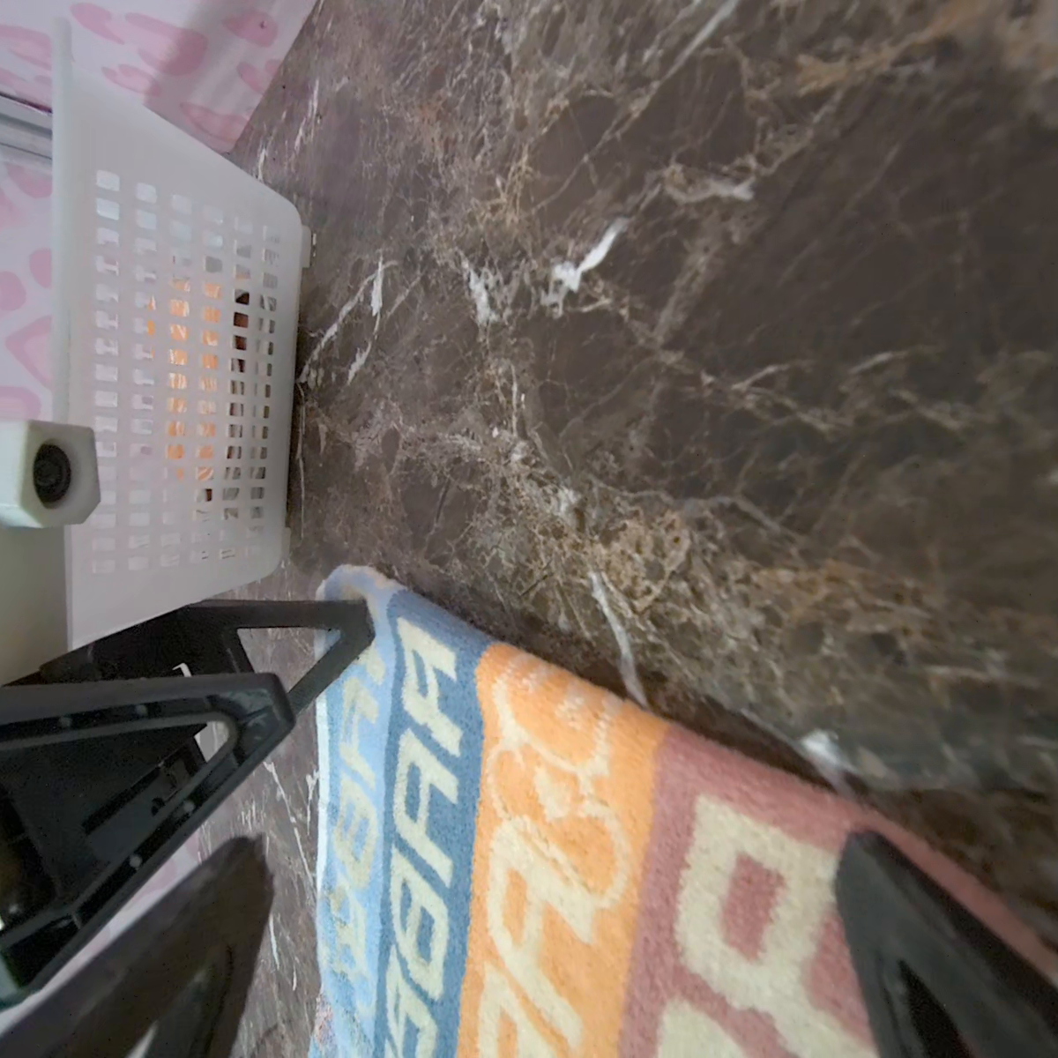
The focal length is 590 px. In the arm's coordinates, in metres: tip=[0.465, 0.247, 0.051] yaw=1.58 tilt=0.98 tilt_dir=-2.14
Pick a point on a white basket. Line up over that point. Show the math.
White basket: pixel (178, 244)
Where the gripper would land: (689, 802)
Gap right in the picture ≈ -0.235 m
Gap up in the picture ≈ 0.171 m
Picture right, in the arm's axes = (cos(yaw), sin(yaw)) = (cos(1.58), sin(1.58)) = (-0.009, 1.000)
Picture up, in the arm's axes = (-sin(yaw), cos(yaw)) = (-1.000, -0.009)
Move = gap right × picture right + gap up × picture up = -0.235 × (-0.009, 1.000) + 0.171 × (-1.000, -0.009) = (-0.169, -0.237) m
New position = tip + move = (0.465, 0.247) + (-0.169, -0.237) = (0.296, 0.010) m
Length of the move = √((-0.169)² + (-0.237)²) = 0.291 m
Lined up already (within 0.02 m)? 0.291 ≥ 0.02, so no
